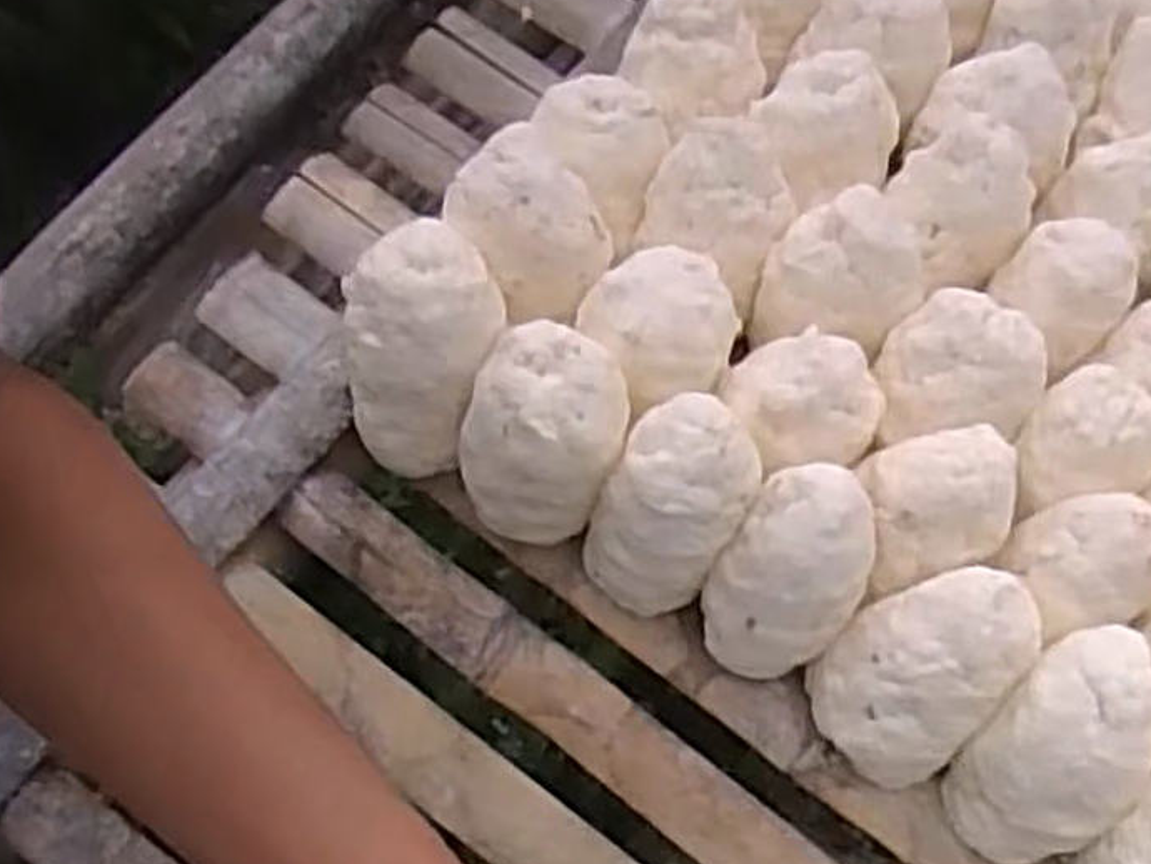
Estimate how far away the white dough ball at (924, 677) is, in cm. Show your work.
Endpoints: (1011, 573), (843, 757)
True span ~ 11.4 cm
Apparent span = sqrt((1011 - 843)**2 + (757 - 573)**2) = 249 px
Focal length ~ 1310 px
Depth = focal length * true span / apparent span = 1310 * 11.4 / 249 = 60.0 cm
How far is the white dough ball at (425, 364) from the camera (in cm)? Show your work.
Endpoints: (424, 217), (424, 478)
True span ~ 12.7 cm
Apparent span = 478 - 217 = 261 px
Depth = focal length * true span / apparent span = 1310 * 12.7 / 261 = 63.7 cm
